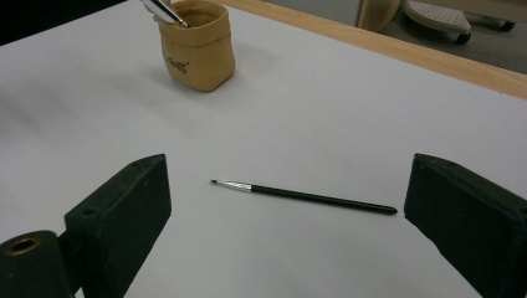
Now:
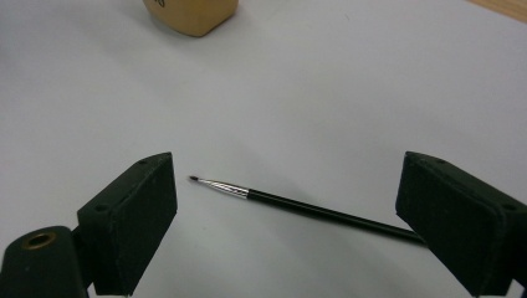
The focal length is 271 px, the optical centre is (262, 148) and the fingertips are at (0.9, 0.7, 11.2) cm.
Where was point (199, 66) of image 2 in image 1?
[210, 111]
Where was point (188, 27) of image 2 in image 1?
[200, 86]
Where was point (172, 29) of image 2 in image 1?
[189, 87]
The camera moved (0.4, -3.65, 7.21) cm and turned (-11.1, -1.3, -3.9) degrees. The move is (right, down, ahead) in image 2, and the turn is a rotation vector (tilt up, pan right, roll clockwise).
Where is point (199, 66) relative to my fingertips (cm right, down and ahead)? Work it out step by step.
Same point in image 1: (210, 111)
Lens distortion: small
Without the rotation = (210, 111) rotated by (11.1, 1.3, 3.9) degrees = (219, 52)
Parallax in x = 219 − 199 = 20 px
Pixels from centre = 219 − 262 = -43 px
Depth = (focal length × move right − pixels from centre × move ahead) ÷ parallax = (271 × 0.4 − (-43) × 7.21) ÷ 20 = (108.4 − (-310.03)) ÷ 20 = 418.43 ÷ 20 = 20.9 cm
Right of the camera = (x − centre x) × depth ÷ focal length = (199 − 262) × 20.9 ÷ 271 = -4.9 cm
Down from the camera = (y − centre y) × depth ÷ focal length = (66 − 148) × 20.9 ÷ 271 = -6.3 cm
From the fingertips = (right, down, depth) − fingertips = (-4.9, -6.3, 20.9) − (0.9, 0.7, 11.2) = (-5.8, -7.0, 9.7) cm
Is that point where the fingertips would close? no
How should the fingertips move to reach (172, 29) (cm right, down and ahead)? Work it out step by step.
Same point in image 1: (189, 87)
Lens distortion: small
Without the rotation = (189, 87) rotated by (11.1, 1.3, 3.9) degrees = (197, 24)
Parallax in x = 197 − 172 = 25 px
Pixels from centre = 197 − 262 = -65 px
Depth = (focal length × move right − pixels from centre × move ahead) ÷ parallax = (271 × 0.4 − (-65) × 7.21) ÷ 25 = (108.4 − (-468.65)) ÷ 25 = 577.05 ÷ 25 = 23.1 cm
Right of the camera ≈ -7.8 cm
Down from the camera ≈ -10.3 cm
From the fingertips = (right, down, depth) − fingertips = (-7.8, -10.3, 23.1) − (0.9, 0.7, 11.2) = (-8.7, -11.0, 11.9) cm
Is that point where the fingertips would close? no
